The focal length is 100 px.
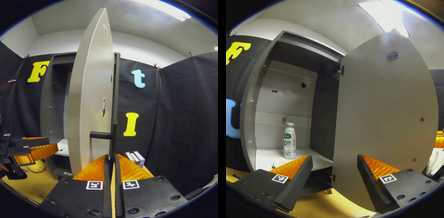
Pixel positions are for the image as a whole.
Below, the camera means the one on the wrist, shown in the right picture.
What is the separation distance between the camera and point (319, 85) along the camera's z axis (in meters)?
0.61

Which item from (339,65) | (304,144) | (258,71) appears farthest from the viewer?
(304,144)

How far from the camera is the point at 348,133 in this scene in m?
0.36

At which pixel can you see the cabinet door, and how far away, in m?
(384, 120), 0.259 m

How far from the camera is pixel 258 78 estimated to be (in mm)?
266

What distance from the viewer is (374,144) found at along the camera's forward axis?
0.875 ft

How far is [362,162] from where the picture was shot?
4.47 inches

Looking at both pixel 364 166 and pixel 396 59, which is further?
pixel 396 59

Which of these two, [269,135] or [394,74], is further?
[269,135]

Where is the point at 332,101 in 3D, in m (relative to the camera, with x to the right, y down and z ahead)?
(-0.010, -0.045, 0.475)

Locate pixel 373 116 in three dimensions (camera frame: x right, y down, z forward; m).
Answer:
(0.122, 0.029, 0.290)

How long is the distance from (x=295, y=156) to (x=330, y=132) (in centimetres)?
23.1

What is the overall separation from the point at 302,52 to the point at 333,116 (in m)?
0.39

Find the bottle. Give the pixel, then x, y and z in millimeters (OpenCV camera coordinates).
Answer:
(290,141), at (-208, 169, 391)

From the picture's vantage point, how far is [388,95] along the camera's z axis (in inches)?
10.16

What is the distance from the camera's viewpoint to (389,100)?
253mm

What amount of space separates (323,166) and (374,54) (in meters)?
0.57

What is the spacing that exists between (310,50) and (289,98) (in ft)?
1.14

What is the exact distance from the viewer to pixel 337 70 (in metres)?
0.48
